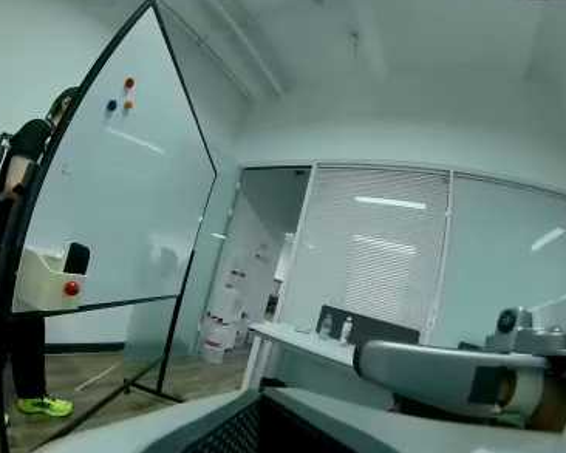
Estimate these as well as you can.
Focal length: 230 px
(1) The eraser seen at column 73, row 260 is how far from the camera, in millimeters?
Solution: Depth: 380 millimeters.
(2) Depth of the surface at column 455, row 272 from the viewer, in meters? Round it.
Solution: Close to 1.65 meters.
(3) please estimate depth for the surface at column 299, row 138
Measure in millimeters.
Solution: 2784 millimeters from the camera.
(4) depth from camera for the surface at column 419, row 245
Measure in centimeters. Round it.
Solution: It's about 185 centimeters away.
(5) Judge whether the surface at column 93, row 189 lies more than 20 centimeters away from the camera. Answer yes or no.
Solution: Yes.
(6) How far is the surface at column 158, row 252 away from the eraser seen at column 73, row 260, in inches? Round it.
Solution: My estimate is 25 inches.
